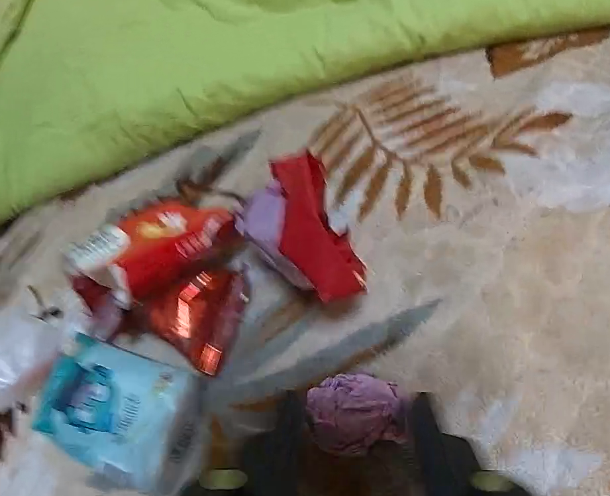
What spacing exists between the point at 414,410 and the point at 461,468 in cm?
2.9

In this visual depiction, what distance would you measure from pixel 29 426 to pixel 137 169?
0.251 m

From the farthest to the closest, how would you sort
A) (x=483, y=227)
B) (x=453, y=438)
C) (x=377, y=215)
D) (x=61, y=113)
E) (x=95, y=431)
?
(x=61, y=113), (x=377, y=215), (x=483, y=227), (x=95, y=431), (x=453, y=438)

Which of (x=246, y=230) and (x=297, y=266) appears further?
(x=246, y=230)

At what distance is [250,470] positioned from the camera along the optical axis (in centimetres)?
8.2

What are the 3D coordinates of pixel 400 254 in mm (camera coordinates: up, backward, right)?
(-2, -171, 41)

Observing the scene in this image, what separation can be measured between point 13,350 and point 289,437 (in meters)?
0.156

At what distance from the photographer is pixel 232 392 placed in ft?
0.520

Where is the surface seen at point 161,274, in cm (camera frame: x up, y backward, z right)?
(-1.0, -16.0, -5.9)

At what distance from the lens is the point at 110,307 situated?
183 mm

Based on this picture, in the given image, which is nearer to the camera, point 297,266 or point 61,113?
point 297,266

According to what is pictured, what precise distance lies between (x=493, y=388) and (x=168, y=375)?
122 mm

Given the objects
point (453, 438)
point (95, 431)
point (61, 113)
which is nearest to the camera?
point (453, 438)

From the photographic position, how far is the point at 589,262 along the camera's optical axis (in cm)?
12.9

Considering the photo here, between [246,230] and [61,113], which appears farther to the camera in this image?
[61,113]

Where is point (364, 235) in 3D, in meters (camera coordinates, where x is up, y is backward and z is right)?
(0.006, -0.188, 0.027)

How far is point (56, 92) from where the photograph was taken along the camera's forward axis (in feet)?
1.185

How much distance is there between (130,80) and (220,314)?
28.4cm

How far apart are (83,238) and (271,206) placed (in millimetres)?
240

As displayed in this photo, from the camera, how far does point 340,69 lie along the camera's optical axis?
0.961 ft

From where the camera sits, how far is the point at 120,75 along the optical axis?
34.3 centimetres

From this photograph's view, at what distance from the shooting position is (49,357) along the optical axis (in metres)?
0.172

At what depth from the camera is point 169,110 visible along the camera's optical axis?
1.078 ft
